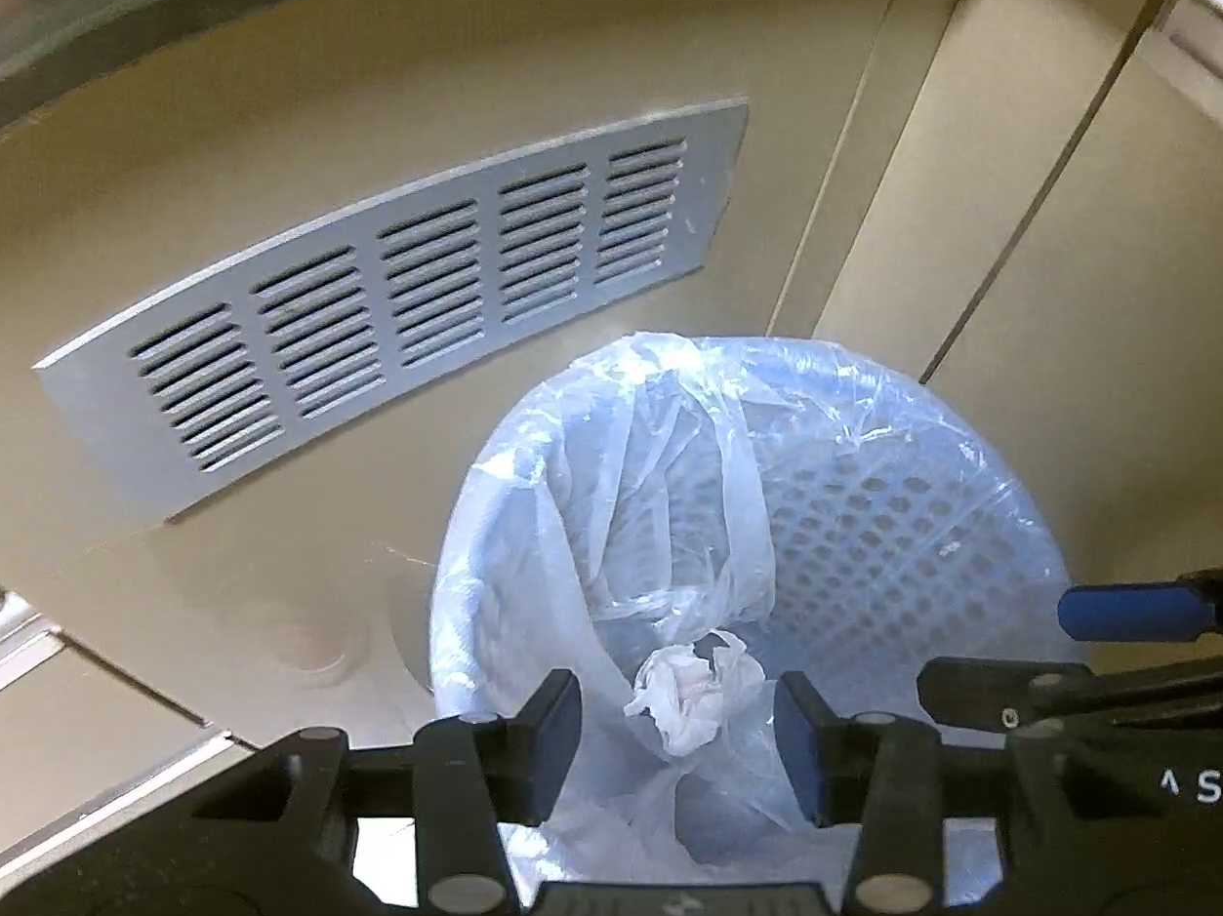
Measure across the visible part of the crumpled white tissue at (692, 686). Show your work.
Actual span ~ 6.8 cm
Endpoints: (655, 721), (743, 642)
Span in pixels = sqrt((743 - 655)**2 + (721 - 642)**2) = 118 px
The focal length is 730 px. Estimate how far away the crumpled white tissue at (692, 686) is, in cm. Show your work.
Depth = focal length * actual span / span in pixels = 730 * 6.8 / 118 = 42.1 cm
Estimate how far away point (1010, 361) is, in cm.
30.5
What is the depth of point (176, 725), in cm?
28.8
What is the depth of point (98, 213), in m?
0.111
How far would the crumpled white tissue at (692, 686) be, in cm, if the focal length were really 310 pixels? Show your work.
Depth = focal length * actual span / span in pixels = 310 * 6.8 / 118 = 17.9 cm
